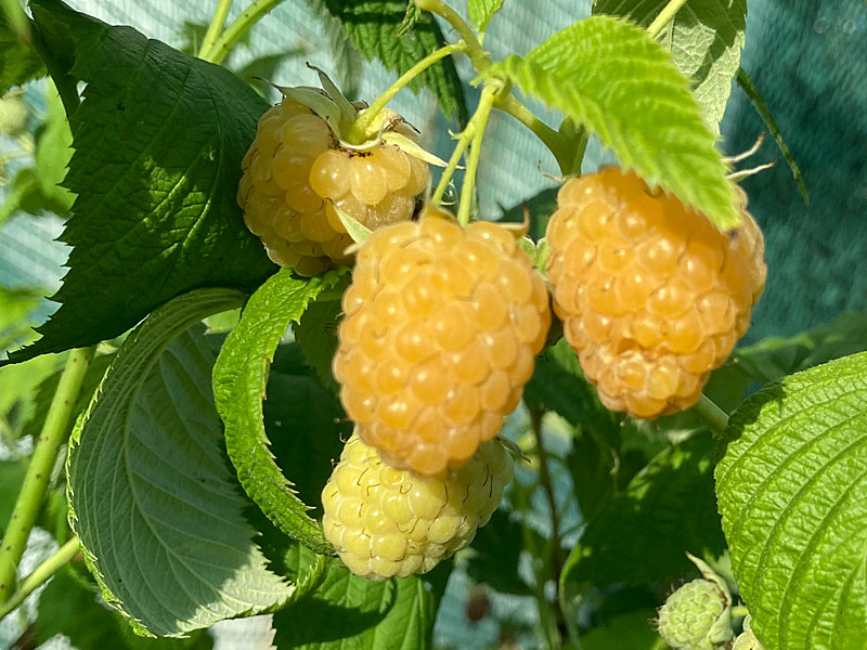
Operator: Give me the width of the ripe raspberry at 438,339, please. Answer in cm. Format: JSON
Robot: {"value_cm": 2.2}
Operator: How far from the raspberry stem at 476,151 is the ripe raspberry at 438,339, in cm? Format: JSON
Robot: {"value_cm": 2.1}
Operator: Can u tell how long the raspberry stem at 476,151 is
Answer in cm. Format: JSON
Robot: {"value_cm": 1.4}
